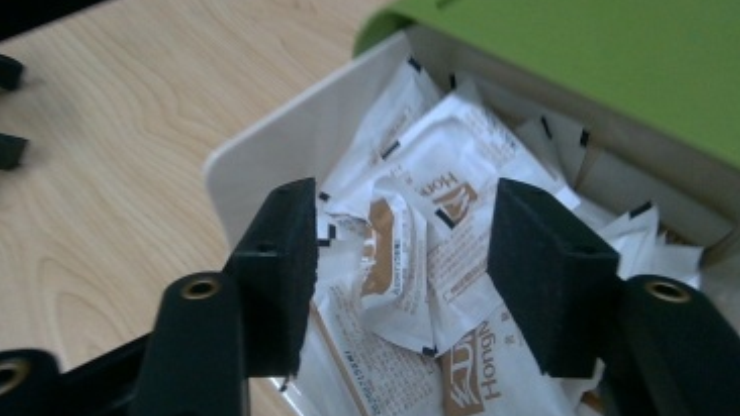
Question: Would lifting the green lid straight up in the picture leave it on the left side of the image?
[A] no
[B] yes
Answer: A

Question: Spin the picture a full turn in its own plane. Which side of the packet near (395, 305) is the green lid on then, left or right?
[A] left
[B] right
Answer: B

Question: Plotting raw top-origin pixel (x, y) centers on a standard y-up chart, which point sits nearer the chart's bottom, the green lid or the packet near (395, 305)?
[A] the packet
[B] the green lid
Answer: B

